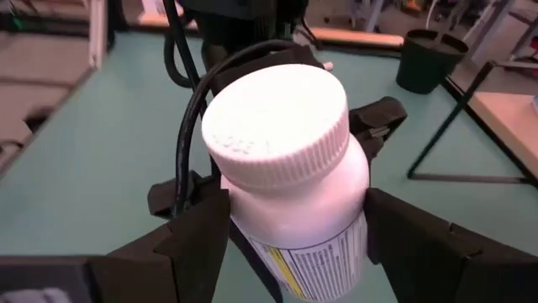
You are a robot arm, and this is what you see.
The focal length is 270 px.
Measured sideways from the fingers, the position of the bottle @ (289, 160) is 5 mm to the left.
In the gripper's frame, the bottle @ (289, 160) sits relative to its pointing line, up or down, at 28 mm up.
